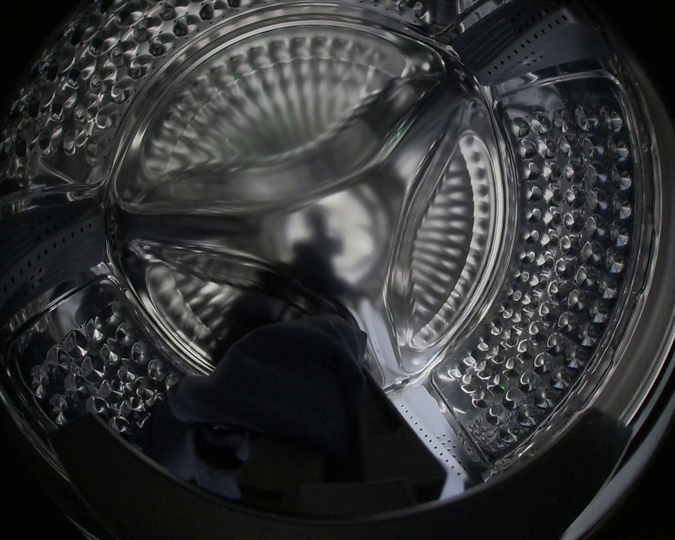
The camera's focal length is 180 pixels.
The distance from the camera to the surface at column 405, row 356 comes out to 24.1 cm.
The camera sees the surface at column 436, row 393 at a depth of 21.9 cm.
Straight-line distance, the surface at column 394, row 391 to the surface at column 405, row 356: 5.5 cm.
Measured point to point, the surface at column 182, row 190 and the surface at column 436, row 393 are 40.1 cm apart.
From where the picture was taken, the surface at column 394, row 391 is about 23.1 cm away.
The distance from the camera to the surface at column 182, row 190 is 13.1 cm.
Of the surface at column 436, row 412 and the surface at column 193, row 189, the one in front from the camera's view is the surface at column 193, row 189.
